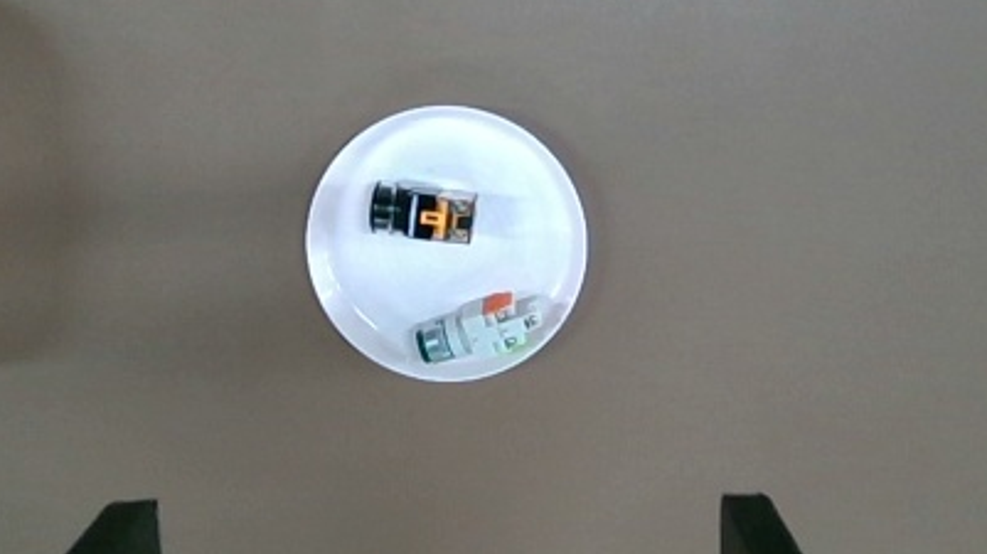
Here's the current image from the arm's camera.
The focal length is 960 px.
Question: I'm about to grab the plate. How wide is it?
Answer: Approximately 0.186 metres.

